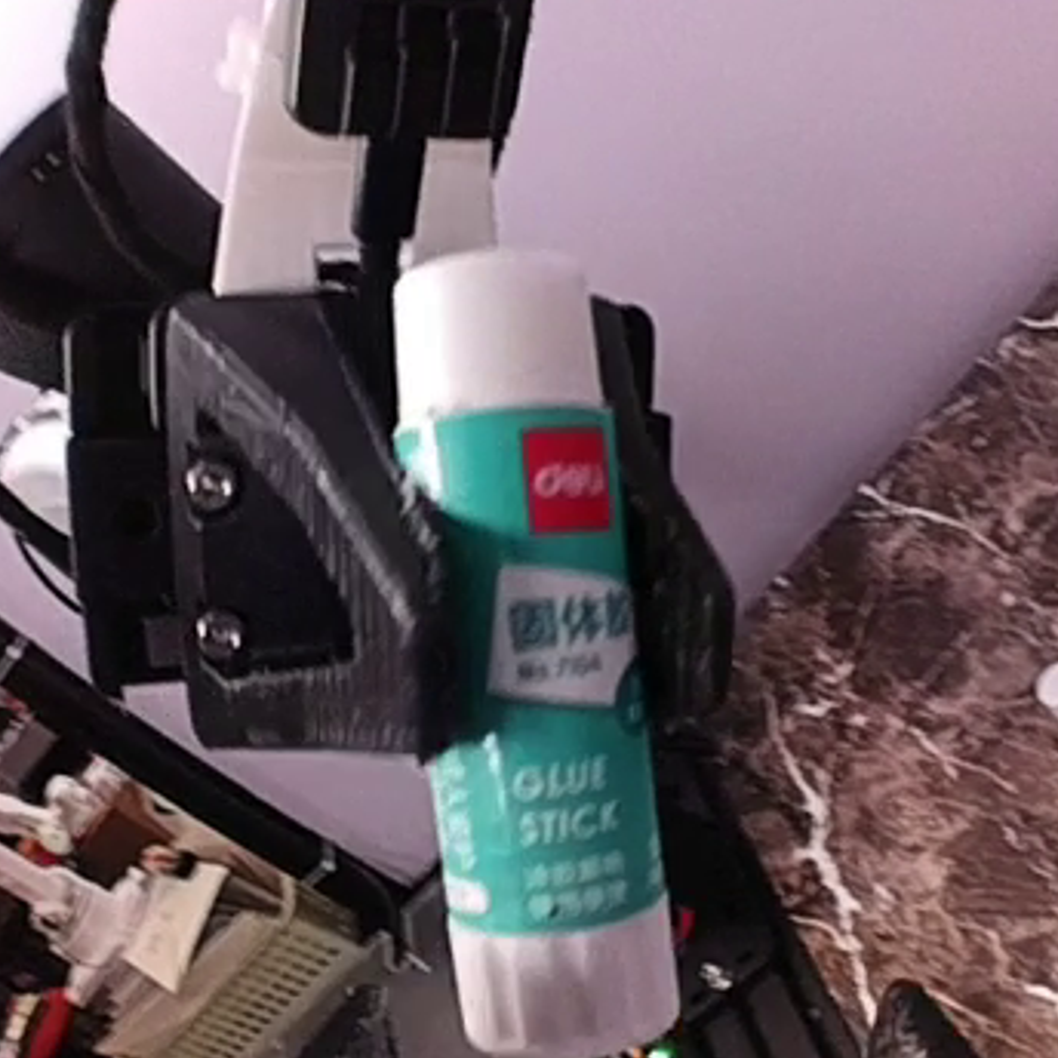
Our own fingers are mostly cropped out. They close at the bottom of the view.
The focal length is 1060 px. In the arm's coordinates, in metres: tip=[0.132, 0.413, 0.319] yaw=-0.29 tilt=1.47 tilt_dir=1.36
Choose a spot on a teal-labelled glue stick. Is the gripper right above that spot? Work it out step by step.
Teal-labelled glue stick: at (558, 918)
Where the gripper would land: (633, 1031)
Offset right in the picture ~ -0.001 m
Offset up in the picture ~ 0.009 m
Picture right, in the arm's axes = (cos(yaw), sin(yaw)) = (cos(-0.29), sin(-0.29)) = (0.958, -0.286)
Picture up, in the arm's axes = (-sin(yaw), cos(yaw)) = (0.286, 0.958)
Move = offset right * picture right + offset up * picture up = -0.001 * (0.958, -0.286) + 0.009 * (0.286, 0.958) = (0.002, 0.009) m
New position = tip + move = (0.132, 0.413) + (0.002, 0.009) = (0.134, 0.422) m
Length of the move = sqrt(0.002**2 + 0.009**2) = 0.009 m
Lined up (within 0.02 m)? 0.009 < 0.02, so yes
